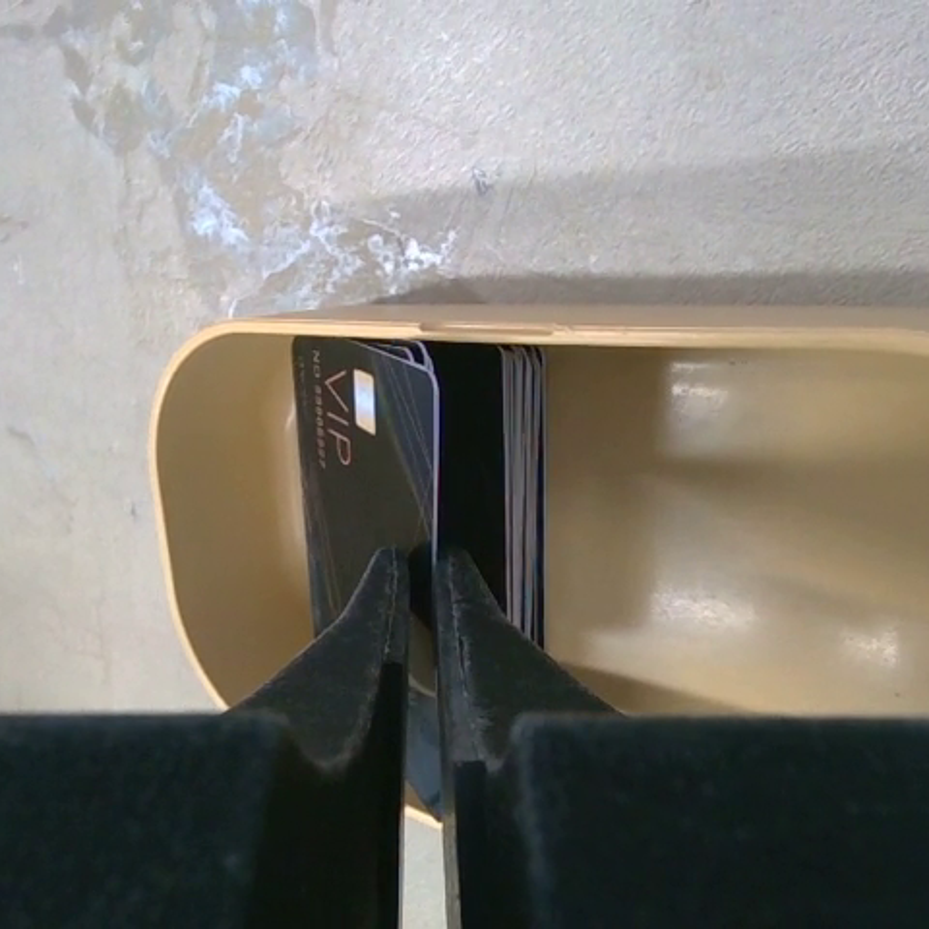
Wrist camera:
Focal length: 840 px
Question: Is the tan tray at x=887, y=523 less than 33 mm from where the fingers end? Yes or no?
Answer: No.

